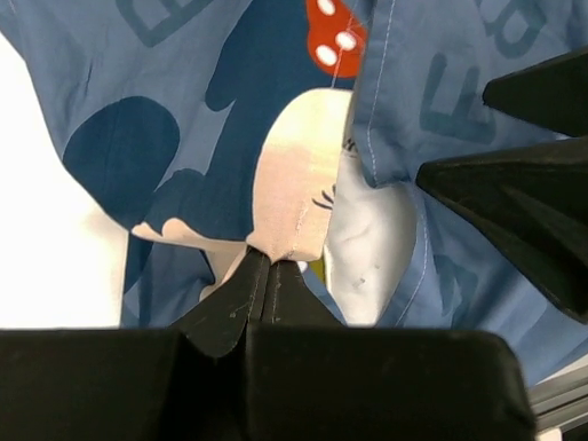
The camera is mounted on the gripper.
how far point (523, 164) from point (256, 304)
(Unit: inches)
4.2 inches
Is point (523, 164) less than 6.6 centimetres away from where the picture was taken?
No
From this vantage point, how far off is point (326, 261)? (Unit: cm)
25.2 centimetres
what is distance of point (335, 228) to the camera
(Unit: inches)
9.8 inches
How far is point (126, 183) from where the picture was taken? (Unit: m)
0.234 metres
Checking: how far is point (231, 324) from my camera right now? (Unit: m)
0.082 metres
